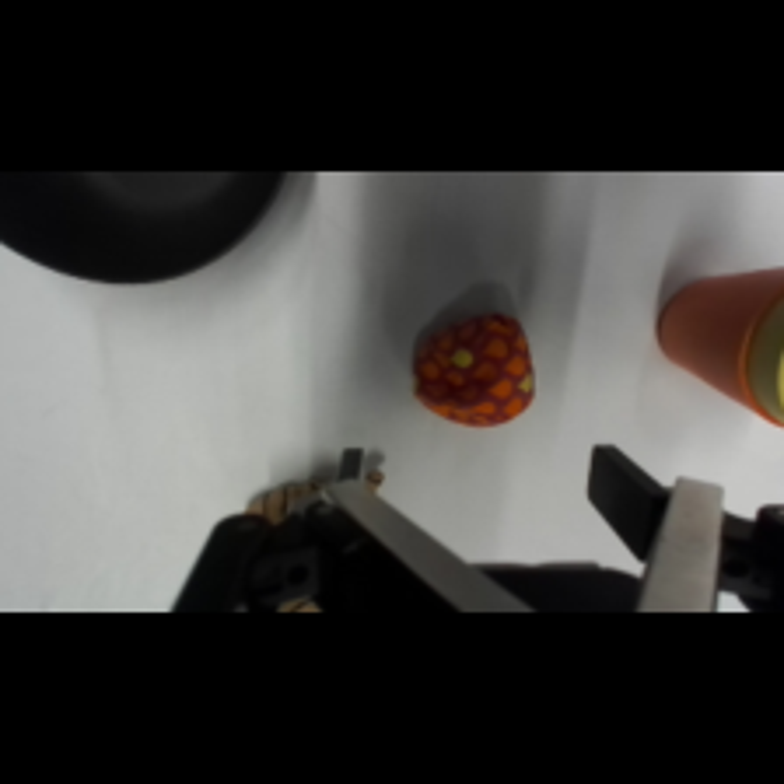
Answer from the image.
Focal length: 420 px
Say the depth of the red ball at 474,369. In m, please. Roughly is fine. 0.24 m.
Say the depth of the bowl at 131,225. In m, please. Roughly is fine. 0.24 m.
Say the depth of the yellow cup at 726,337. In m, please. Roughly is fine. 0.21 m.
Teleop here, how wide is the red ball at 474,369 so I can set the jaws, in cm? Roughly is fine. 7 cm.
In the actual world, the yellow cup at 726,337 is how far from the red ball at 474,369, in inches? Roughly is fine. 5 in.
